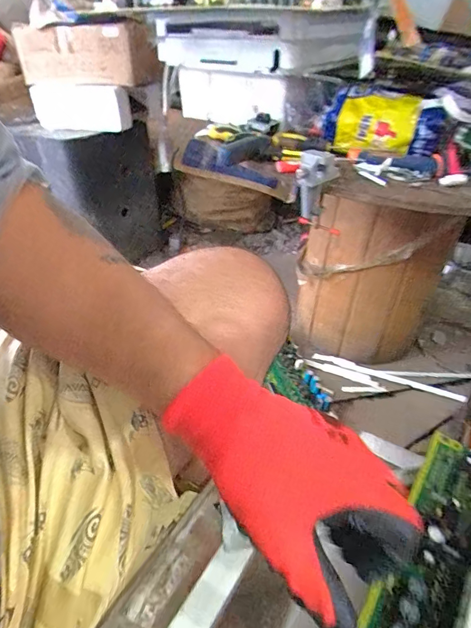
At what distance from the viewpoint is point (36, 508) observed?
0.266 m

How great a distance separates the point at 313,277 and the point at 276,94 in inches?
14.66

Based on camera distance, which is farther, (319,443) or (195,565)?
(195,565)

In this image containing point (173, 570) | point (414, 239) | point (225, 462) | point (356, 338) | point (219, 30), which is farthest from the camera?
point (356, 338)

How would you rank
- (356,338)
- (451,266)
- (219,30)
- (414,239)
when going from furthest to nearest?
(451,266)
(356,338)
(414,239)
(219,30)

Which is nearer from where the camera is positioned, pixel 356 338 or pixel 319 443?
pixel 319 443

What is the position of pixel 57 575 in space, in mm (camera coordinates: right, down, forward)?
(-117, 172, 262)

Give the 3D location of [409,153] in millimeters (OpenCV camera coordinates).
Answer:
(244, -225, 561)

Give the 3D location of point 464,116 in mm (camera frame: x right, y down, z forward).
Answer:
(311, -269, 543)

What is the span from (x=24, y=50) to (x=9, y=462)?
1.136 meters

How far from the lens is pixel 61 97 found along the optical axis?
1033mm

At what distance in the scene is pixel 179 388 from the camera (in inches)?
9.19

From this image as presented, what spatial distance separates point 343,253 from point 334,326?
0.604 ft

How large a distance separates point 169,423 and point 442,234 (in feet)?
2.280

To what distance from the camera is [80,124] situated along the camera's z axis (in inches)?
41.59

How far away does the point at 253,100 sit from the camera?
669 millimetres

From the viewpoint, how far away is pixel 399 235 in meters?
0.739

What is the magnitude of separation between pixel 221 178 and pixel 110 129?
323mm

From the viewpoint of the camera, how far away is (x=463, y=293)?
1.208 m

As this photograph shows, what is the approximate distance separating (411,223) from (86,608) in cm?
70.8

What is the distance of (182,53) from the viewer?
2.276ft

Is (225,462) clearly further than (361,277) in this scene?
No

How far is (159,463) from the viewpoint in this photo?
313 mm
